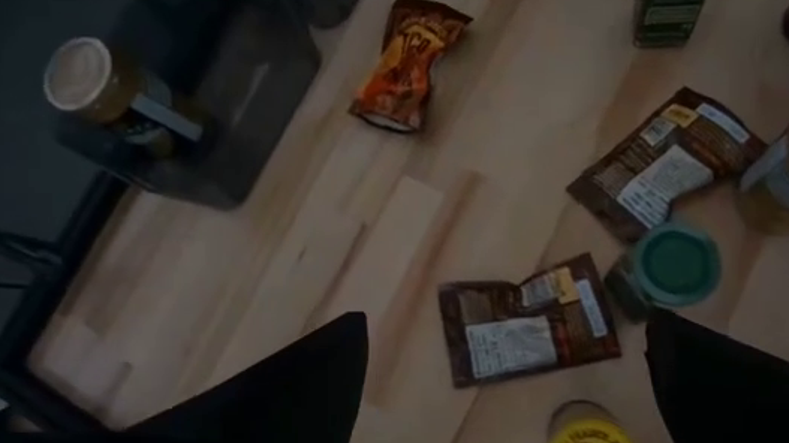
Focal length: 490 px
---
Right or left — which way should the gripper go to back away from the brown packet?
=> Left.
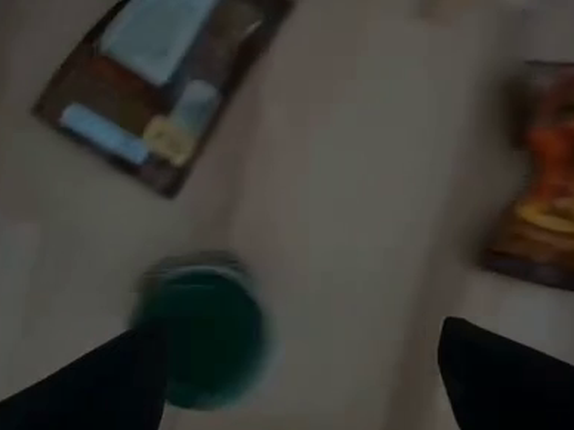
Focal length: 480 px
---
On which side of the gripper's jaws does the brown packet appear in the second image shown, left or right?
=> Left.
